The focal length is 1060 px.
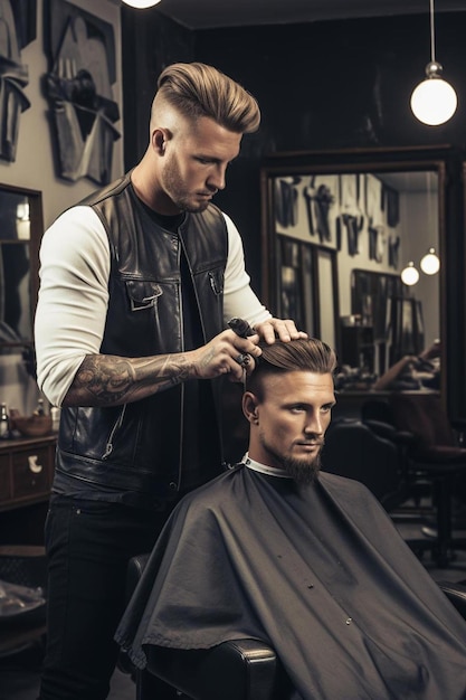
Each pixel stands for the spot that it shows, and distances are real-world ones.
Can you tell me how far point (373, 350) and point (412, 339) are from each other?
23 cm

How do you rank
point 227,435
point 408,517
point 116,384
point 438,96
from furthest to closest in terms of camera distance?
point 408,517
point 438,96
point 227,435
point 116,384

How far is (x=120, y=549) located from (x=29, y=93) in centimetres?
315

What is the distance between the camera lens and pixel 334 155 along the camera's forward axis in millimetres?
6102

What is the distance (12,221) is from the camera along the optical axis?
4324 millimetres

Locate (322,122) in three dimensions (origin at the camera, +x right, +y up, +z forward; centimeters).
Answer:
(52, 132, 613)

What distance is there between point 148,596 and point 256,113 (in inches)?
35.0

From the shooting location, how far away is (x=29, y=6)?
456 cm

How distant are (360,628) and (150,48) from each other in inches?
170

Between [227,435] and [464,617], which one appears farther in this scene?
[227,435]

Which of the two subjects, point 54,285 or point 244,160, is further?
point 244,160

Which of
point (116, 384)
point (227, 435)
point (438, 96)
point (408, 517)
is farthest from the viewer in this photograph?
point (408, 517)

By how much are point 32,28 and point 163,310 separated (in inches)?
121

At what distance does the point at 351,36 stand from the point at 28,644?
4.03 m

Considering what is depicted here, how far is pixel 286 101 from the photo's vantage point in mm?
6156

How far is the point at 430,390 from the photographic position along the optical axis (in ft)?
19.9

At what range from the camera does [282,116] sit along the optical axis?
6168 millimetres

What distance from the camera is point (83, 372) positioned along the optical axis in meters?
1.79

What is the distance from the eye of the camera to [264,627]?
6.03ft

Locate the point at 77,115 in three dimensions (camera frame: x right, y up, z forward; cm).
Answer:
(-73, 110, 497)

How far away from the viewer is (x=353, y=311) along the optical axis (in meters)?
6.18

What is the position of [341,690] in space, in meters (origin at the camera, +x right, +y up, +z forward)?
(0.18, -0.56, 1.74)

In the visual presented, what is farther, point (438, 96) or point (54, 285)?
point (438, 96)
